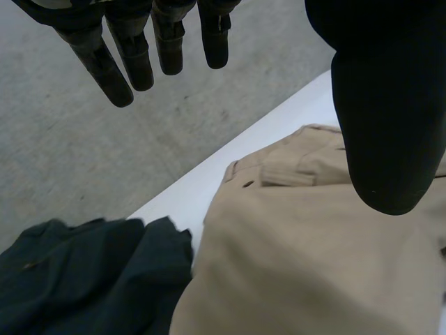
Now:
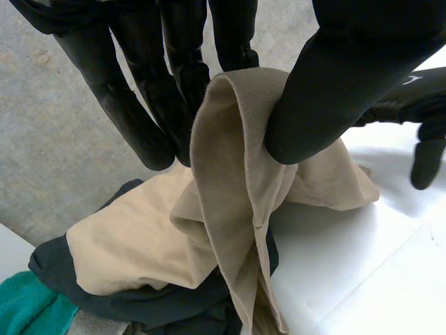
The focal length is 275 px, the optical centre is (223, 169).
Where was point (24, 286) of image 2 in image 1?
out of view
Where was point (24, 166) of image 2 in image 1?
out of view
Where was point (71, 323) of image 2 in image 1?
out of view
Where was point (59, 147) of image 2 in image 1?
out of view
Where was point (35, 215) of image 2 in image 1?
out of view
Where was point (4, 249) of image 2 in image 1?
out of view
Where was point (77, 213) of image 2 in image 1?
out of view
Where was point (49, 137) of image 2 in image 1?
out of view
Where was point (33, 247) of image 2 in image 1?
out of view
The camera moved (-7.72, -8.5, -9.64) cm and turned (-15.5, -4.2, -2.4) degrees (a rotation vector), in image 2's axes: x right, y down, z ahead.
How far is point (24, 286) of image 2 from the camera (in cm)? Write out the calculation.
Same point in image 1: out of view, so can't triangulate
Depth ≈ 44.8 cm
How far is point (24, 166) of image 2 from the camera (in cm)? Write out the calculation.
Same point in image 1: out of view, so can't triangulate
Depth ≈ 61.3 cm
